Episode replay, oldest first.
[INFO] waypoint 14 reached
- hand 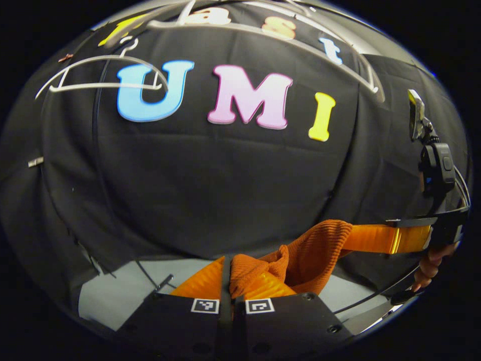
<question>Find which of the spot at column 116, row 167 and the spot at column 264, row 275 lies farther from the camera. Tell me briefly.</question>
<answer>The spot at column 116, row 167 is the farther one.</answer>
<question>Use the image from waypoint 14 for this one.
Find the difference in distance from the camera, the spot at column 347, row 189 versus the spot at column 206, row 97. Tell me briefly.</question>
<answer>The spot at column 347, row 189 sits 383 mm further back.</answer>
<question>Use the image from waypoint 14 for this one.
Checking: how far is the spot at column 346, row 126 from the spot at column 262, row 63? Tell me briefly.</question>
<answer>~646 mm</answer>
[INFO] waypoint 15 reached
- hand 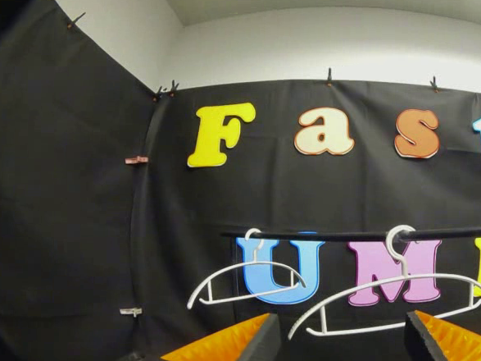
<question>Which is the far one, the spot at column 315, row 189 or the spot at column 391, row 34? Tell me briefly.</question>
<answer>I'd go with the spot at column 391, row 34.</answer>
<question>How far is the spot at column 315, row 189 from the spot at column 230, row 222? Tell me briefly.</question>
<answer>359 mm or so.</answer>
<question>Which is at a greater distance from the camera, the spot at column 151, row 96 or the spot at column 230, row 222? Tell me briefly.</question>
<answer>The spot at column 151, row 96, it's more distant.</answer>
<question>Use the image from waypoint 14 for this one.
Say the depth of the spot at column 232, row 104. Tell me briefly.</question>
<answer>It's roughly 574 mm from the lens.</answer>
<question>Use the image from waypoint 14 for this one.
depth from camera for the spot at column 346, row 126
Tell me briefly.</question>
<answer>The camera is 780 mm from the spot at column 346, row 126.</answer>
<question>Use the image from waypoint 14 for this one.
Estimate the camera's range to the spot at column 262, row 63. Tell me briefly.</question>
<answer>Somewhere near 526 mm.</answer>
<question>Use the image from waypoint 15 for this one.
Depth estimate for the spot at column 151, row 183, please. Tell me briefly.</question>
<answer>Approximately 1157 mm.</answer>
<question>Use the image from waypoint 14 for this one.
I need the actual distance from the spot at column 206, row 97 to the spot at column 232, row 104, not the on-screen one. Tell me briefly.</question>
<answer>Close to 107 mm.</answer>
